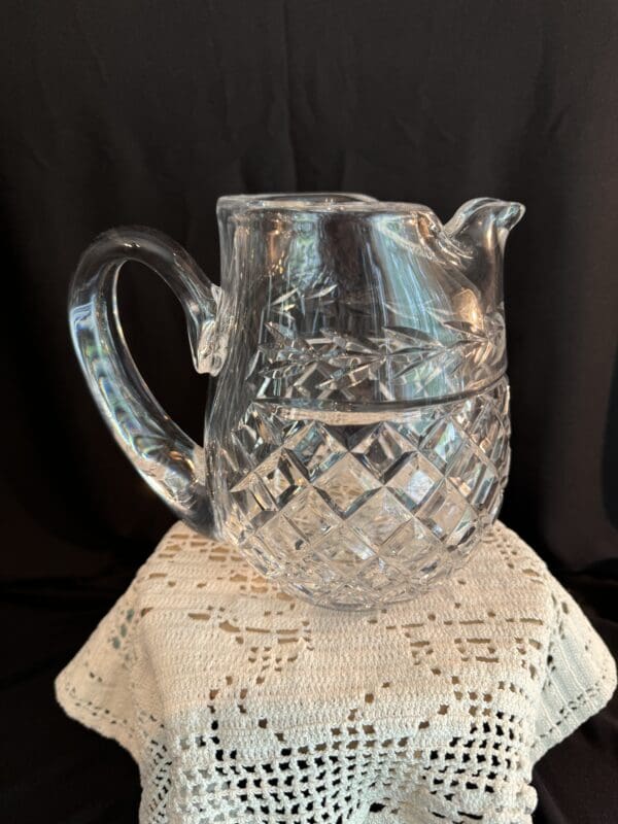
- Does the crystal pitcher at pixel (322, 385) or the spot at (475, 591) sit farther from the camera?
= spot at (475, 591)
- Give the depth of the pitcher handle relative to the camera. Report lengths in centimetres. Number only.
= 43.5
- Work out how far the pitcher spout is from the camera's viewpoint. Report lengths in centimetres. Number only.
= 41.2
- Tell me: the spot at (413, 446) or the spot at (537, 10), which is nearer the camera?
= spot at (413, 446)
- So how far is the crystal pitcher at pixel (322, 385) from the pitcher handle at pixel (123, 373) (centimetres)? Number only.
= 9.2
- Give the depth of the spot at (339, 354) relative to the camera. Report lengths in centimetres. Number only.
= 40.0
